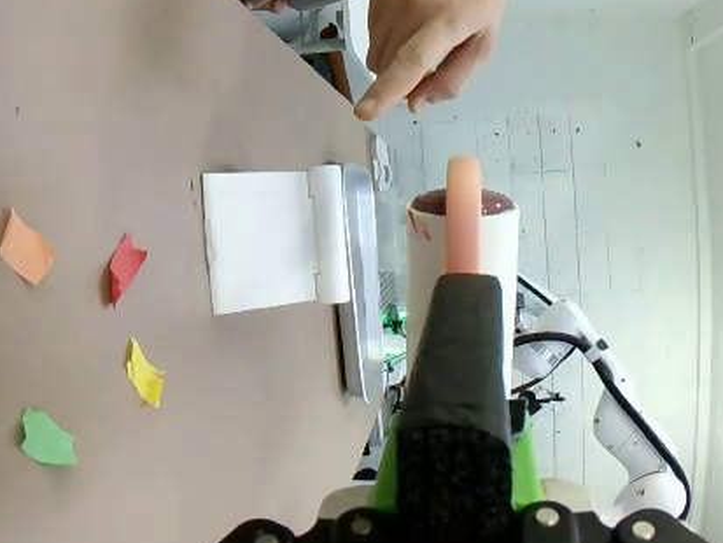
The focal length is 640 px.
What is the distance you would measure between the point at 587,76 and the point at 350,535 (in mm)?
3925

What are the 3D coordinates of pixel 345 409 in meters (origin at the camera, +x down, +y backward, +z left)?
(0.201, -0.916, 0.024)

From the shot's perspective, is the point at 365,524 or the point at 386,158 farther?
the point at 386,158

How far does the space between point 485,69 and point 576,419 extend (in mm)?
2192

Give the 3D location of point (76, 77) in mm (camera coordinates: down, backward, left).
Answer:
(-93, -283, 142)

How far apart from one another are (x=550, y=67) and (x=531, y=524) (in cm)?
390.4

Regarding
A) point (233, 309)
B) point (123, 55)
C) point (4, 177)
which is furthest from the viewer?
point (233, 309)

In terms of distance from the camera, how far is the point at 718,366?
11.018ft

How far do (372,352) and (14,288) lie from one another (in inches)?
36.81

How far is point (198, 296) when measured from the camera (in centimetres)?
43.0

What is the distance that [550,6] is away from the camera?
11.402 feet

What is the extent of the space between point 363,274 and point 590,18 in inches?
124.33

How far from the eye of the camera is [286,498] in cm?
58.5

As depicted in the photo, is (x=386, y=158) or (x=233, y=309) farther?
(x=386, y=158)

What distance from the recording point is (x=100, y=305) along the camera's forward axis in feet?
1.00

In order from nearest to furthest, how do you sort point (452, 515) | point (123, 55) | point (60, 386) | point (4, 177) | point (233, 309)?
point (452, 515) < point (4, 177) < point (60, 386) < point (123, 55) < point (233, 309)

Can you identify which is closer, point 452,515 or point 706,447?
point 452,515

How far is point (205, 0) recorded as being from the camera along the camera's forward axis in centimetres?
45.0

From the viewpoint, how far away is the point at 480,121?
147.36 inches

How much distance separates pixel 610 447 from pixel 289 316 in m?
0.84

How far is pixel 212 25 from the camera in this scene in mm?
468

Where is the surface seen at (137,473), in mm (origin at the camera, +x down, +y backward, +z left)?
(111, -324, 124)

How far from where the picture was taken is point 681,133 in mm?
3476
